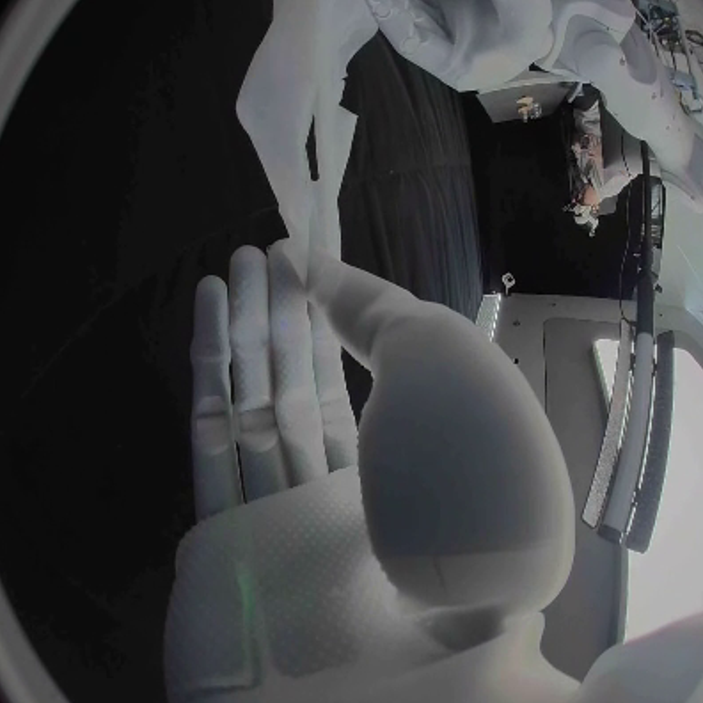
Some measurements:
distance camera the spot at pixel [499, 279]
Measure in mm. ~2415 millimetres
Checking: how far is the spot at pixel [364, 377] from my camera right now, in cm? ~86.8 centimetres
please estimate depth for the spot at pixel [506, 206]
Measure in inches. ~78.5 inches
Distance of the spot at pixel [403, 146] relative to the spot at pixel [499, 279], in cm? ~212.1 centimetres
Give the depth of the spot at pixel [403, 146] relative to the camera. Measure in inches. ~36.1 inches
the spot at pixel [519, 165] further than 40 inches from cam Yes
